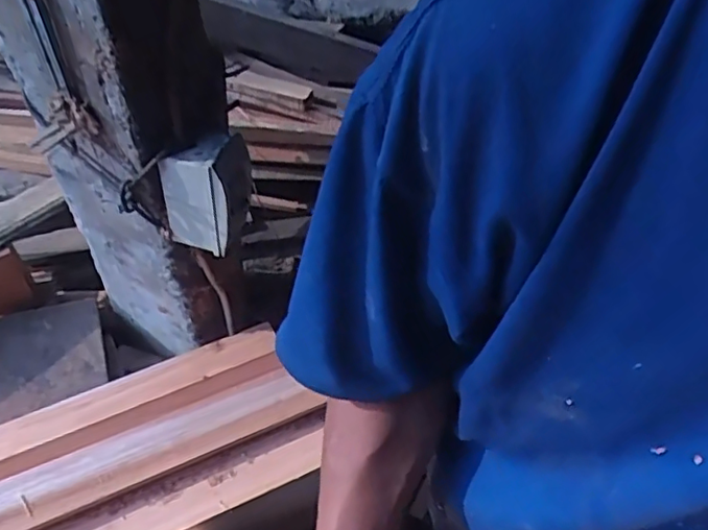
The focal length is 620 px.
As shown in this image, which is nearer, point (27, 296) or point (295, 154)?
point (27, 296)

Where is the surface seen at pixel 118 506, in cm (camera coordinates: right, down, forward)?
(-28.2, 28.9, 74.7)

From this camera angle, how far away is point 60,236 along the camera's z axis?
1.061 m

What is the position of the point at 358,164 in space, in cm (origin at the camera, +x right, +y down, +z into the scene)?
(0.2, -5.0, 30.8)

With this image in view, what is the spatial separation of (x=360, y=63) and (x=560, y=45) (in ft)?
3.732

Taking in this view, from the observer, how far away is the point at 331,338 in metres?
0.385

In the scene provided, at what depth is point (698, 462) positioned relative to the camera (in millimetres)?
304

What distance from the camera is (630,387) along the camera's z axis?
0.300m

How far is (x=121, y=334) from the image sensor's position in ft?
3.770

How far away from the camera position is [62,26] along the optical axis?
0.576 m

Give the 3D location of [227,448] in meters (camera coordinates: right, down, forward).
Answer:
(-0.157, 0.227, 0.772)

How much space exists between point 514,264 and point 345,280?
11.7cm

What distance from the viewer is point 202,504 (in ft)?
2.392

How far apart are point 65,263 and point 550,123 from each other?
3.554 feet

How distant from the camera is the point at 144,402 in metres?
0.818

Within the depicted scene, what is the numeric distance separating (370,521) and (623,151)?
327 mm

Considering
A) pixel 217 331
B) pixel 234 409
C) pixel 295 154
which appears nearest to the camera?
pixel 234 409

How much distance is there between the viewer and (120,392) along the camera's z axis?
0.845 meters

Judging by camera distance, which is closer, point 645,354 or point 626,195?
point 626,195

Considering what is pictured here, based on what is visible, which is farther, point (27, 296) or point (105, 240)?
point (27, 296)

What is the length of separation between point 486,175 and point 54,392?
825mm

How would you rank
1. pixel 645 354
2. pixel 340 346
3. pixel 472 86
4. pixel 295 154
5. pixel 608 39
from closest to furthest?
pixel 608 39
pixel 472 86
pixel 645 354
pixel 340 346
pixel 295 154

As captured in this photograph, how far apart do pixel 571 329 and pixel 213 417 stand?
0.572 m
